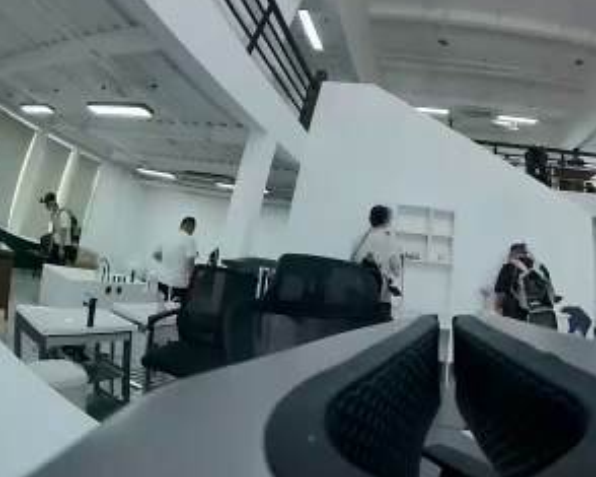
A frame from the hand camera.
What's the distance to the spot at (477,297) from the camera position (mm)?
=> 3015 mm
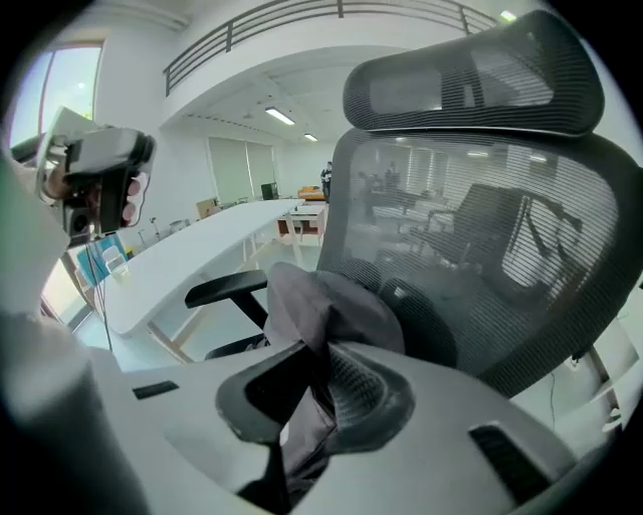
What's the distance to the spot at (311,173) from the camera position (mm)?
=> 5599 mm
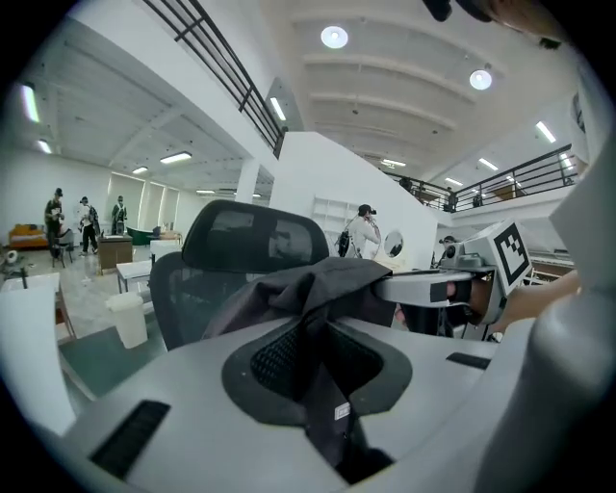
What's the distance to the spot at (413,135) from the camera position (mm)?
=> 4424 mm
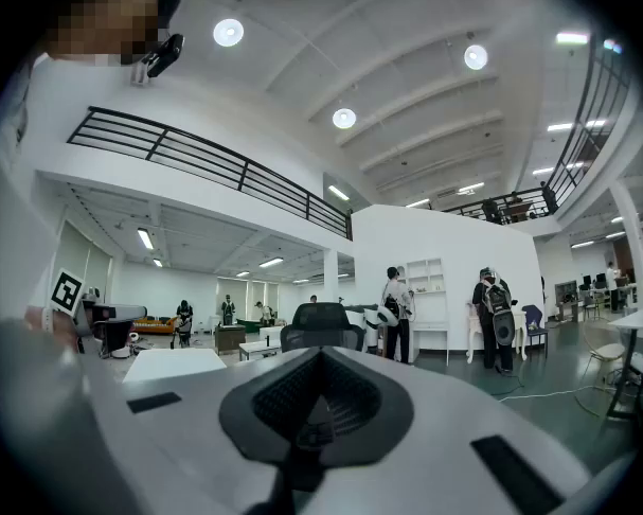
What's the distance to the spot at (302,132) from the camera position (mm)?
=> 3721 mm
